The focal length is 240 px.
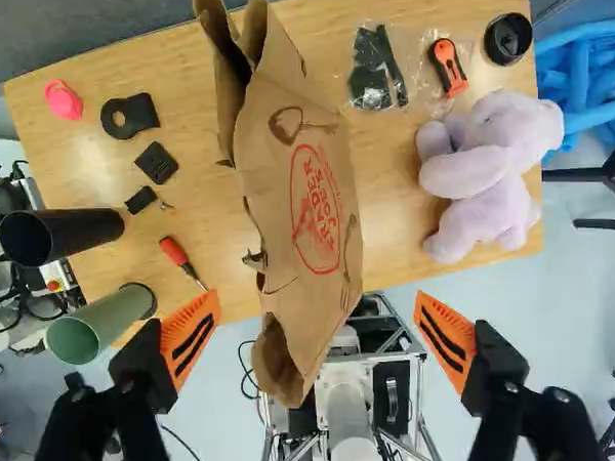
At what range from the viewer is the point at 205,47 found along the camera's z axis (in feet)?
1.578

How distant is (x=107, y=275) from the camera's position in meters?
0.553

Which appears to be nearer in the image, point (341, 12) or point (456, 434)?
point (341, 12)

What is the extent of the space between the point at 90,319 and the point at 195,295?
7.59 inches

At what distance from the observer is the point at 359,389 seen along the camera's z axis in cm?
73.2

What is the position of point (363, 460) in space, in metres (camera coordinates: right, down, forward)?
(0.129, 0.531, 0.522)

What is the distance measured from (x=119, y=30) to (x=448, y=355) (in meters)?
0.744

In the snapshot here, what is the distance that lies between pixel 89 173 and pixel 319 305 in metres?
0.548

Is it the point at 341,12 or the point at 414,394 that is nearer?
the point at 341,12

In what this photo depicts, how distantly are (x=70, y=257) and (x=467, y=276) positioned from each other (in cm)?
157.7

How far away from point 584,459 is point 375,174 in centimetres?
49.1

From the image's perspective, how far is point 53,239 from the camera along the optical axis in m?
0.372

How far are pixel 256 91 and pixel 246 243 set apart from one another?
14.94 inches

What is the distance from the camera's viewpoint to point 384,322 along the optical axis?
961 millimetres

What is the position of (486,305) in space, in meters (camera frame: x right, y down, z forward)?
(1.001, 0.422, 1.300)

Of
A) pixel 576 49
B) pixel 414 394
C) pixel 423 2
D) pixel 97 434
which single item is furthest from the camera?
pixel 576 49

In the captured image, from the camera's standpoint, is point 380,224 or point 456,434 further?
point 456,434

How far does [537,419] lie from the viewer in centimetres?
9.2

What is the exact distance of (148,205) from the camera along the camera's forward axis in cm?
52.6

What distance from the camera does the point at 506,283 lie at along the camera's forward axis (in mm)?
1279

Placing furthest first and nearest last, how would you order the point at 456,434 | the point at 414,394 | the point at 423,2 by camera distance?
the point at 456,434
the point at 414,394
the point at 423,2

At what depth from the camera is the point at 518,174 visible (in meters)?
0.375

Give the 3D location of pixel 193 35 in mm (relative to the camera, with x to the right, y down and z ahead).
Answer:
(-212, -363, 478)
